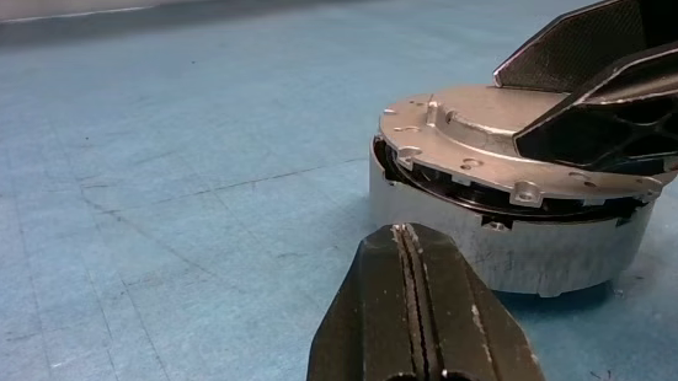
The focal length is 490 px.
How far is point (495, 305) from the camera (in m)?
0.07
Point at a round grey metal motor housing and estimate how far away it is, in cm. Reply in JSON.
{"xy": [546, 230], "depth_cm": 12.2}
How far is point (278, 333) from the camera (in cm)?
13.5
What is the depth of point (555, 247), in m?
0.12
